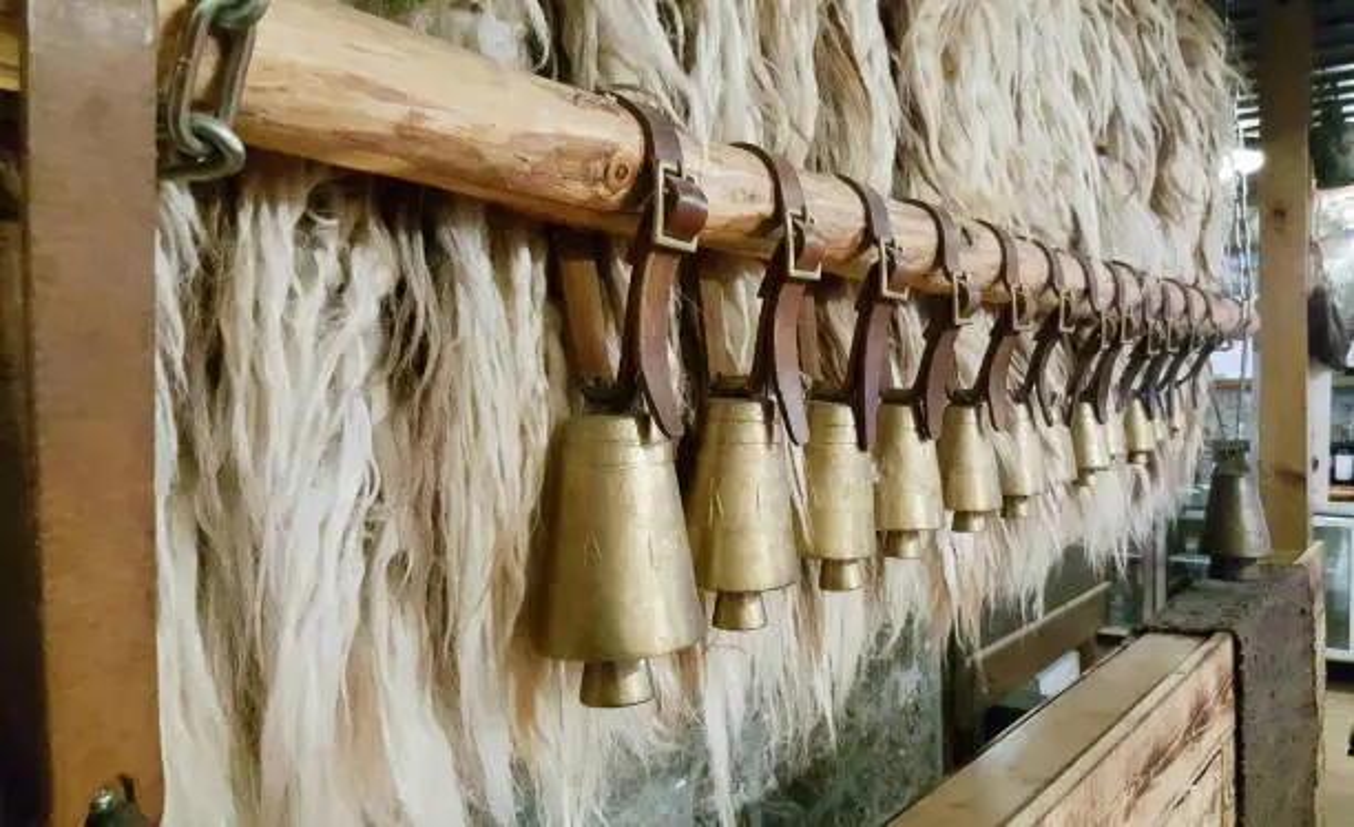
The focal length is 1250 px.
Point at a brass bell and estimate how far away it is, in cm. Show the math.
Position in the image: (618, 560)
Edges: (618, 416), (618, 706)
Size in pixels = 706 − 416 = 290 px
Actual size ≈ 17.9 cm
Depth = focal length × actual size / size in pixels = 1250 × 17.9 / 290 = 77.2 cm
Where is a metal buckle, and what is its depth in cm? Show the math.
Position in the image: (662, 208)
Edges: (660, 162), (671, 248)
Size in pixels = √((671 − 660)² + (248 − 162)²) = 87 px
Actual size ≈ 5.3 cm
Depth = focal length × actual size / size in pixels = 1250 × 5.3 / 87 = 76.1 cm
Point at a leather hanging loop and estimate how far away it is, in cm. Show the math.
Position in the image: (647, 281)
Edges: (616, 410), (660, 113)
Size in pixels = √((660 − 616)² + (410 − 113)²) = 300 px
Actual size ≈ 18.9 cm
Depth = focal length × actual size / size in pixels = 1250 × 18.9 / 300 = 78.8 cm
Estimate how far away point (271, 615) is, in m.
0.70
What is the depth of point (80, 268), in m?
0.54
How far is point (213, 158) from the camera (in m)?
0.59
